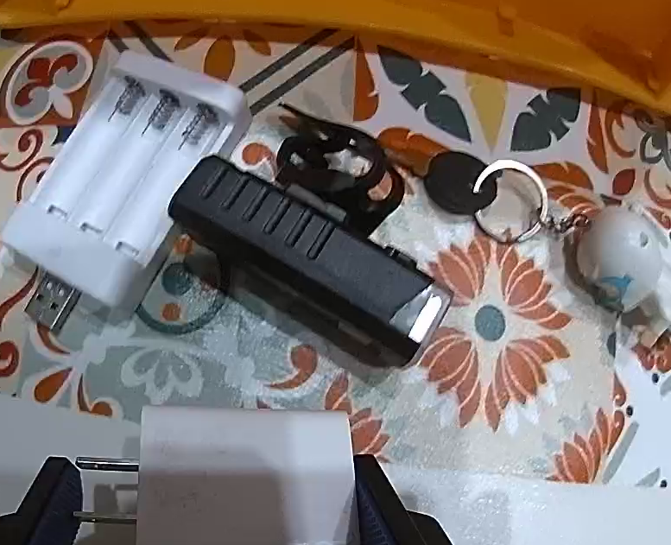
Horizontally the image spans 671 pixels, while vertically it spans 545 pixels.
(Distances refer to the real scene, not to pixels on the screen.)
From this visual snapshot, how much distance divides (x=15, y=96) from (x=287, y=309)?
0.13 meters

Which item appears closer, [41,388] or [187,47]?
[41,388]

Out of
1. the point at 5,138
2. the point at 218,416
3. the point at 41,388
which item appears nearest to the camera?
the point at 218,416

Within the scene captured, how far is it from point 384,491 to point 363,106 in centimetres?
11.9

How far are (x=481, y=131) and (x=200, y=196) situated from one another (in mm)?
97

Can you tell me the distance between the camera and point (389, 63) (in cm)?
17.5

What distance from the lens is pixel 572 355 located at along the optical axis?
0.501ft

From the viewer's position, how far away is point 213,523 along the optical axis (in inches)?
3.69

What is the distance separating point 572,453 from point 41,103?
21.3 centimetres

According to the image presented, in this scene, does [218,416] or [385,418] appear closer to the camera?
[218,416]

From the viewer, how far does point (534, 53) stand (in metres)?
0.16

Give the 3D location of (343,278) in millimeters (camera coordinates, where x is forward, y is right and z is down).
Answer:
(124, 2, 1)

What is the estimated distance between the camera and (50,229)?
5.37 inches

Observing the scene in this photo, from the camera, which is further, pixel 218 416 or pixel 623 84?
pixel 623 84

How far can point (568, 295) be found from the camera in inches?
6.20

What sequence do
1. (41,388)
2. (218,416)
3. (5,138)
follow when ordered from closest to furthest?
(218,416)
(41,388)
(5,138)

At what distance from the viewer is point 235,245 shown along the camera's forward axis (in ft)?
0.42

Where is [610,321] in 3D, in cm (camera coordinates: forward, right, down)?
(15.6, 9.0, 1.3)

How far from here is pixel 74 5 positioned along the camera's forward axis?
0.16 metres

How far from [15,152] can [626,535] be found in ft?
0.80

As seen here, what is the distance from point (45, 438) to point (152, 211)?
76 mm

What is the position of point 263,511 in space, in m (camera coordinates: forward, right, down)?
(0.097, -0.013, 0.047)

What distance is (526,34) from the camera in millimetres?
164
